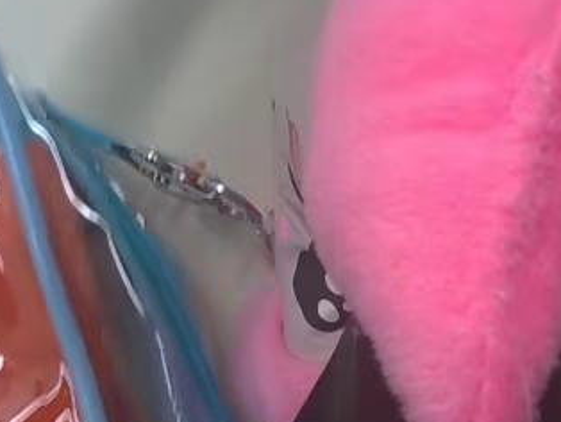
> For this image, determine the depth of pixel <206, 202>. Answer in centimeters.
Approx. 15.0 centimetres.
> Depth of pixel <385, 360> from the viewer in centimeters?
Approx. 6.3 centimetres.
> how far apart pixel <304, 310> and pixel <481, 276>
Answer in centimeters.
Approx. 5.1 centimetres.
